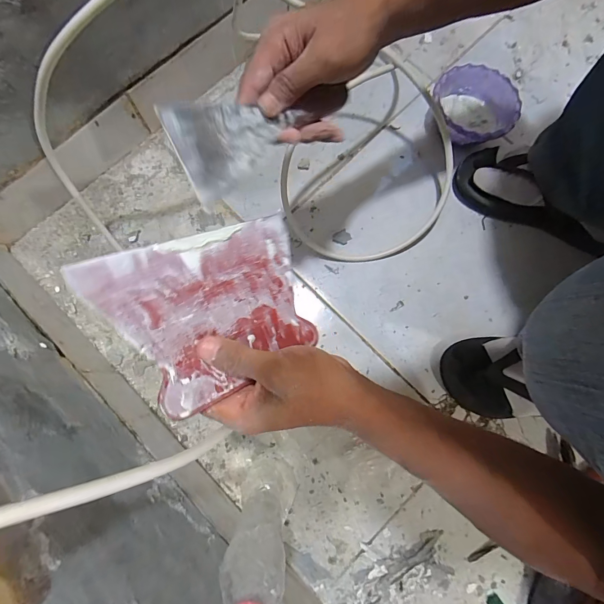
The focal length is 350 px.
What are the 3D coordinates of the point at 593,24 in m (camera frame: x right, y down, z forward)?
(0.501, -0.478, 0.602)

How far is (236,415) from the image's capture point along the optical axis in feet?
0.803

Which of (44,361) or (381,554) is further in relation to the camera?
(381,554)

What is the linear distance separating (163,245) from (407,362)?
14.59 inches

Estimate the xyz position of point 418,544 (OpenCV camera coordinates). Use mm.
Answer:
(152, 315, 455)

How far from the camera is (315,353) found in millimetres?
253

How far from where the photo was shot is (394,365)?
0.499m

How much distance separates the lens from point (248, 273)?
29.0 cm

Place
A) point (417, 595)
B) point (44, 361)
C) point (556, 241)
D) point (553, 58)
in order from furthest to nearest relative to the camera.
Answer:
point (553, 58)
point (556, 241)
point (417, 595)
point (44, 361)

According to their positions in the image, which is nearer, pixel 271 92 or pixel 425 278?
pixel 271 92

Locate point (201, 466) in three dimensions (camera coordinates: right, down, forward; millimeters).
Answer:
(-137, 224, 477)

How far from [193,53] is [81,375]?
47.6cm

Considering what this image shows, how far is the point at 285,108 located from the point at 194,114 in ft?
0.242

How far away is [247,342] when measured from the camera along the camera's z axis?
27.3 centimetres

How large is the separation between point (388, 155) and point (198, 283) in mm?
436

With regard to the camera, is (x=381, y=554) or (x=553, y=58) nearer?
(x=381, y=554)

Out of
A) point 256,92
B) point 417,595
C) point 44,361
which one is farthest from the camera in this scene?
point 417,595

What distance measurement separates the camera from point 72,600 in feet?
0.640

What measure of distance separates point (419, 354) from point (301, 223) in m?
0.262

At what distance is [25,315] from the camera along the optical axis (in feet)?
1.356

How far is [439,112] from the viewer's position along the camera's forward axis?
49.9 cm

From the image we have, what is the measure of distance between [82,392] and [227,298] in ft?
0.755

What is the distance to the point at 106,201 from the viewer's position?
1.811 ft
